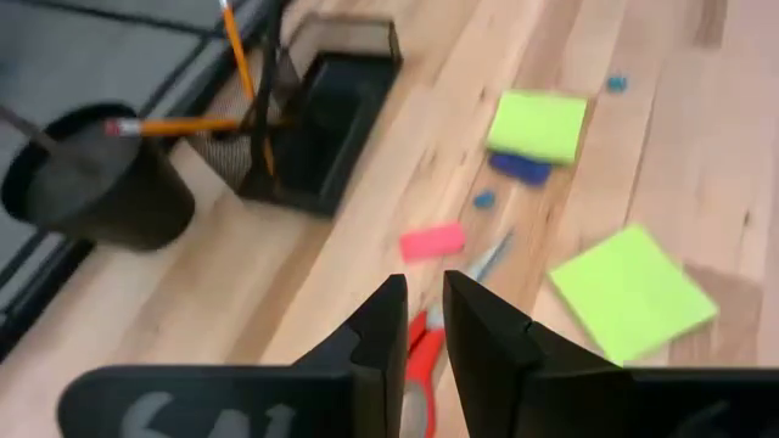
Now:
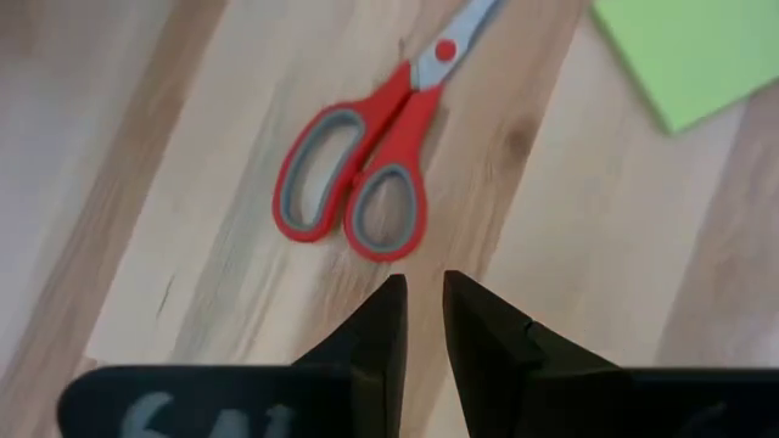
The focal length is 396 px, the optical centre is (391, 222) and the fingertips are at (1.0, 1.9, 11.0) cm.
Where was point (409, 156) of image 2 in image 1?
[423, 377]
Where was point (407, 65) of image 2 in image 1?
[424, 311]
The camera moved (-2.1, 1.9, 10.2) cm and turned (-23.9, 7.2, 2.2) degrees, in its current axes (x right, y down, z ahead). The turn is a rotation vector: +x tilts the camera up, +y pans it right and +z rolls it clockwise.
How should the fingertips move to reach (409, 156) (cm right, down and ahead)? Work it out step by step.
Match in image 1: (423, 377)
Lens distortion: small
With the camera's turn undone = (423, 377) rotated by (23.9, -7.2, -2.2) degrees = (374, 204)
Disparity in y = 204 - 156 = 48 px
Pixels from centre = 204 - 222 = -18 px
Depth = (focal length * move down - pixels from centre * move ahead) / disparity = (396 * 1.9 - (-18) * 10.2) / 48 = (752.4 - (-183.6)) / 48 = 936 / 48 = 19.5 cm
Right of the camera = (x - centre x) * depth / focal length = (409 - 391) * 19.5 / 396 = 0.9 cm
Down from the camera = (y - centre y) * depth / focal length = (156 - 222) * 19.5 / 396 = -3.2 cm
Offset = (right, down, depth) - fingertips = (0.9, -3.2, 19.5) - (1.0, 1.9, 11.0) = (-0.1, -5.1, 8.5) cm
Would the fingertips close on that exact spot? no
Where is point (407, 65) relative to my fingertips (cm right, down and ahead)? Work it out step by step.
Match in image 1: (424, 311)
Lens distortion: small
With the camera's turn undone = (424, 311) rotated by (23.9, -7.2, -2.2) degrees = (374, 143)
Disparity in y = 143 - 65 = 78 px
Pixels from centre = 143 - 222 = -79 px
Depth = (focal length * move down - pixels from centre * move ahead) / disparity = (396 * 1.9 - (-79) * 10.2) / 78 = (752.4 - (-805.8)) / 78 = 1558.2 / 78 = 20.0 cm
Right of the camera = (x - centre x) * depth / focal length = (407 - 391) * 20.0 / 396 = 0.8 cm
Down from the camera = (y - centre y) * depth / focal length = (65 - 222) * 20.0 / 396 = -7.9 cm
Offset = (right, down, depth) - fingertips = (0.8, -7.9, 20.0) - (1.0, 1.9, 11.0) = (-0.2, -9.8, 9.0) cm
Would the fingertips close on that exact spot? no
